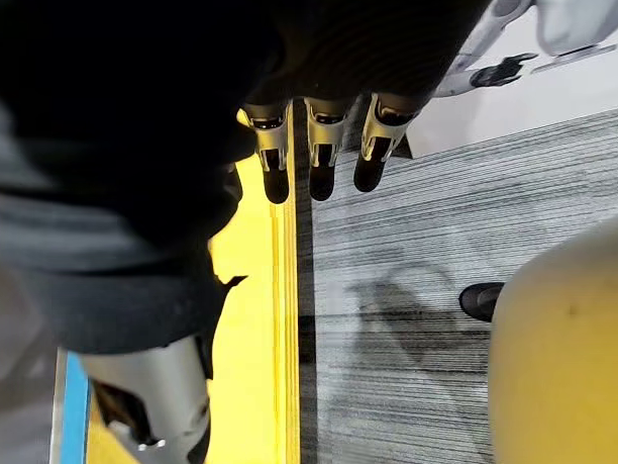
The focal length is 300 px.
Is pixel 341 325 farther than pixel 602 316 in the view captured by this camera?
Yes

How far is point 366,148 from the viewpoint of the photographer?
135mm

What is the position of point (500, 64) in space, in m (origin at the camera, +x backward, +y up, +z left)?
(-0.319, 0.169, -0.193)

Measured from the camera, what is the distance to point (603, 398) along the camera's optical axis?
0.374 ft

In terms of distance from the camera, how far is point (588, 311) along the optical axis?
129 millimetres

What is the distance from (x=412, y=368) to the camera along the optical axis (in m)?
0.475

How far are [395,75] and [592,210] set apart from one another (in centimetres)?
52.4

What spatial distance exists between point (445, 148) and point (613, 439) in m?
0.459

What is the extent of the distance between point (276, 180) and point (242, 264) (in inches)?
11.59

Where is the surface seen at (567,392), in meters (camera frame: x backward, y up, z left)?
(-0.129, -0.069, -0.111)

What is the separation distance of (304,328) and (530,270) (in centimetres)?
43.3

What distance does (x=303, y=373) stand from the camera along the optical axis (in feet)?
1.785

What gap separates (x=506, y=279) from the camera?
0.453m

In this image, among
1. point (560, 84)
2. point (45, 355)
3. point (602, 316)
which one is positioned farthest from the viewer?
point (45, 355)

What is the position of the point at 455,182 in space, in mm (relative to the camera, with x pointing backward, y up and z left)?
(-504, 79, -237)

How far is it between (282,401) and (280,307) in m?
0.117

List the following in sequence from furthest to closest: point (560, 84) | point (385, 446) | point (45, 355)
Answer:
point (45, 355)
point (385, 446)
point (560, 84)

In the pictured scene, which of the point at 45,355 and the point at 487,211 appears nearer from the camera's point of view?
the point at 487,211

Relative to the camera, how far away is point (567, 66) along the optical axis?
1.073ft

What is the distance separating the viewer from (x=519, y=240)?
45.6cm

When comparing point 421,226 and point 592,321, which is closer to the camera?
point 592,321

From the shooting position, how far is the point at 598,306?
0.413 ft

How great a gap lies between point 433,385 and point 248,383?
280mm
